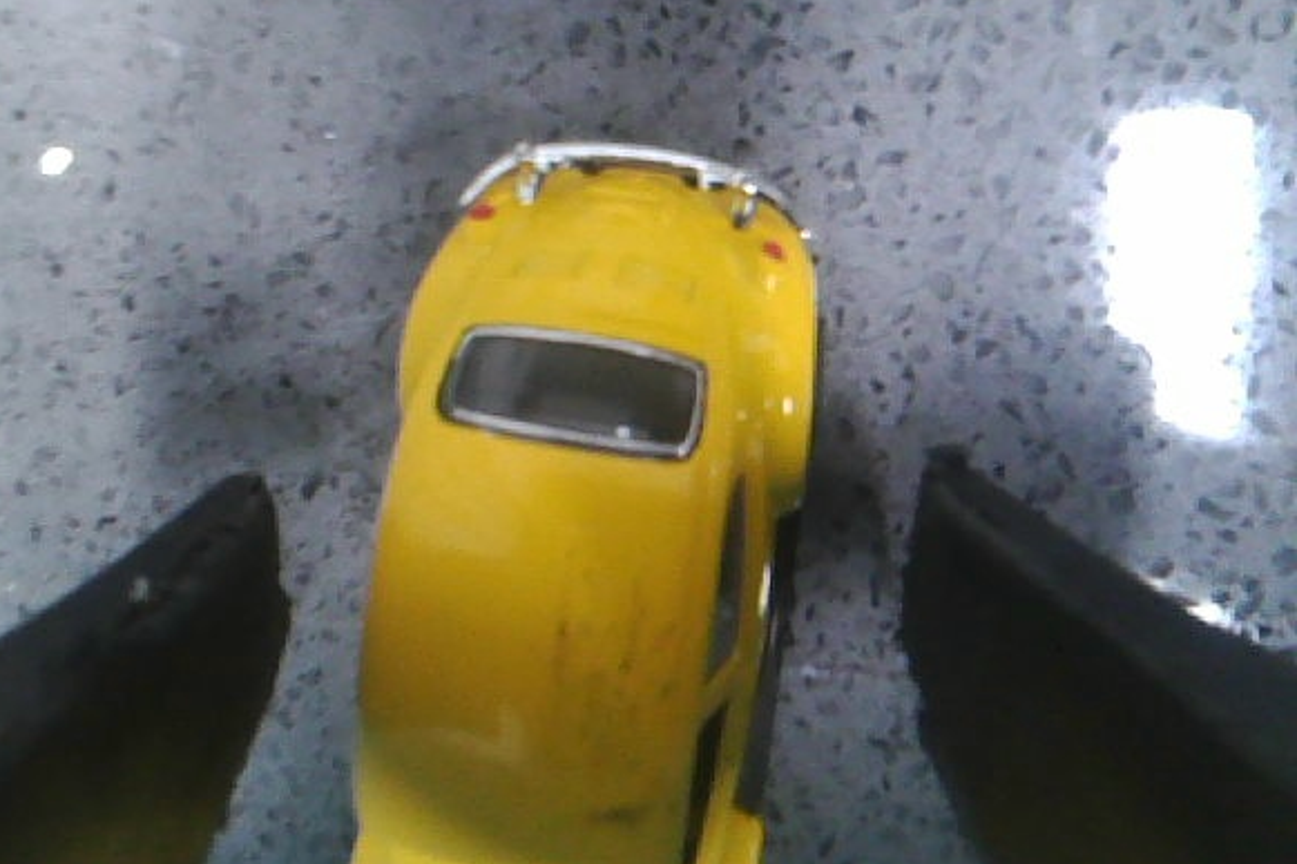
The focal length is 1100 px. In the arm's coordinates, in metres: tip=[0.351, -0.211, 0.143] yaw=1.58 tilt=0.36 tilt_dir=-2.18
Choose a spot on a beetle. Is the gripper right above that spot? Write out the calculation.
Beetle: at (583, 559)
Where the gripper would land: (580, 603)
Offset right in the picture: about 0.006 m
Offset up in the picture: about 0.014 m
Picture right, in the arm's axes = (cos(yaw), sin(yaw)) = (cos(1.58), sin(1.58)) = (-0.009, 1.000)
Picture up, in the arm's axes = (-sin(yaw), cos(yaw)) = (-1.000, -0.009)
Move = offset right * picture right + offset up * picture up = 0.006 * (-0.009, 1.000) + 0.014 * (-1.000, -0.009) = (-0.014, 0.006) m
New position = tip + move = (0.351, -0.211) + (-0.014, 0.006) = (0.337, -0.205) m
Distance to move = sqrt((-0.014)^2 + 0.006^2) = 0.015 m
Lined up (within 0.02 m)? 0.015 < 0.02, so yes
